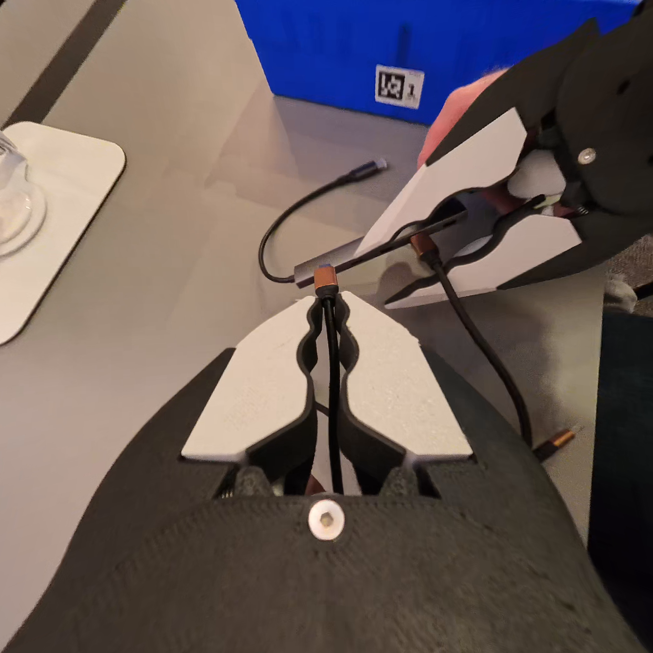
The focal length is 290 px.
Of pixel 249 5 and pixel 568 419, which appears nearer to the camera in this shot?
pixel 568 419

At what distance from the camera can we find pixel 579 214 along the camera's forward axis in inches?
5.31

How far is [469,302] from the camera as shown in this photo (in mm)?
221

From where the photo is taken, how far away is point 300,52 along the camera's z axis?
0.241 metres

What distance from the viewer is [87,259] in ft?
0.878

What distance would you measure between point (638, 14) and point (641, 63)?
0.022 m

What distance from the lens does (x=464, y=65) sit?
0.676 feet

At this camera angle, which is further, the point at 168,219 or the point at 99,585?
the point at 168,219

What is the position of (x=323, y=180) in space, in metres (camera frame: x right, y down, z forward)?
(-0.003, -0.136, 0.263)

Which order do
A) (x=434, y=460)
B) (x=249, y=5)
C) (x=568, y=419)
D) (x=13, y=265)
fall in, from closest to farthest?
(x=434, y=460) → (x=568, y=419) → (x=249, y=5) → (x=13, y=265)

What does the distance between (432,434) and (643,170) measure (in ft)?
0.485

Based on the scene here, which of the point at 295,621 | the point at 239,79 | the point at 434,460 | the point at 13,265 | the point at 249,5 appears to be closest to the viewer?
the point at 295,621

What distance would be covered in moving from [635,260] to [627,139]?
116.9cm

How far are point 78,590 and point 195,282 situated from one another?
232 mm

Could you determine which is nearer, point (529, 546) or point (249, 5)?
point (529, 546)

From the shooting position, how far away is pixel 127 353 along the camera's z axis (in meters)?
0.240

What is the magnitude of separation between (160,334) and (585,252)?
286mm

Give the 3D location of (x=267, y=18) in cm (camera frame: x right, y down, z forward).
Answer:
(-4.7, -24.5, 22.3)

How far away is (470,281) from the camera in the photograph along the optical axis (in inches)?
6.26

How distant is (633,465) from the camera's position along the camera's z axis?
0.745 feet

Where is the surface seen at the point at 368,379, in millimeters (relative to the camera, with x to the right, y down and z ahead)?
(12, 15, 82)

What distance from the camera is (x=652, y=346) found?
25.0 cm

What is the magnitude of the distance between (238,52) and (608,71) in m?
0.362
